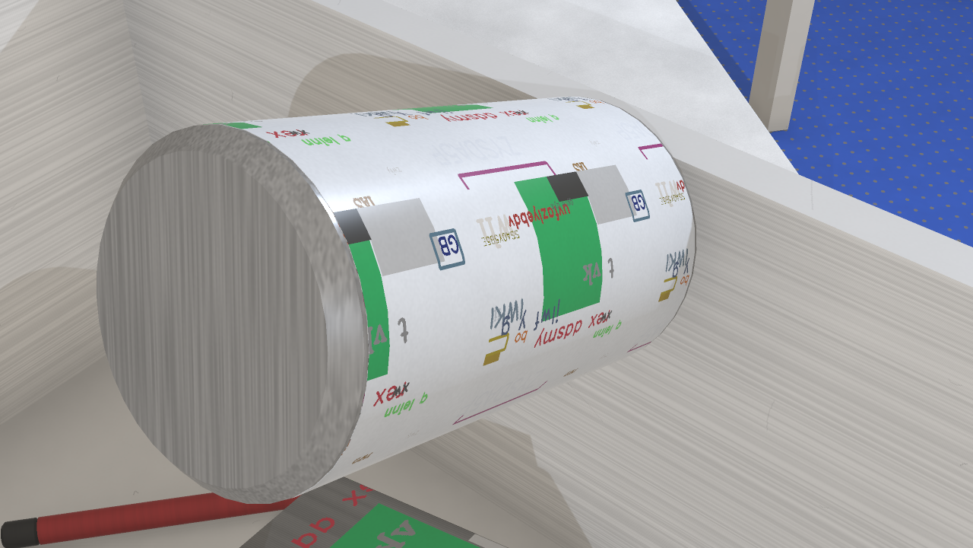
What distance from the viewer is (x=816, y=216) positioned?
0.268m

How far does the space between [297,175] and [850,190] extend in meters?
1.908

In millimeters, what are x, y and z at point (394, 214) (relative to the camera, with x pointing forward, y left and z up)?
(201, 15, 10)

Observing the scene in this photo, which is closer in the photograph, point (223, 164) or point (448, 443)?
point (223, 164)

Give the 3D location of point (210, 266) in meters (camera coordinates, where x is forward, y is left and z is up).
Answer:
(0.202, 0.046, 0.001)

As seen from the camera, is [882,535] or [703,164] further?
[882,535]

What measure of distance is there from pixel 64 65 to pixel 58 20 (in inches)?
0.62

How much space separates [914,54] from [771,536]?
7.163ft

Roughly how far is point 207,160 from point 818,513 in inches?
7.64

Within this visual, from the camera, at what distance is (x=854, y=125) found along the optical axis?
2.137m

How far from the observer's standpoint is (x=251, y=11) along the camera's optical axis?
14.23 inches

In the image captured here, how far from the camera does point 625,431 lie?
350mm

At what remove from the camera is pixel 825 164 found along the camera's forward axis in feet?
6.709

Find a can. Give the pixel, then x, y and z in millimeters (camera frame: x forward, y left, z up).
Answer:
(380, 278), at (193, 17, -1)

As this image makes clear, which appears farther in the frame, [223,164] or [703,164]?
[703,164]

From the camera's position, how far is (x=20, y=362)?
0.436m

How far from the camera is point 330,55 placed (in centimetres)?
34.8

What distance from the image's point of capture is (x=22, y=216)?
16.09 inches
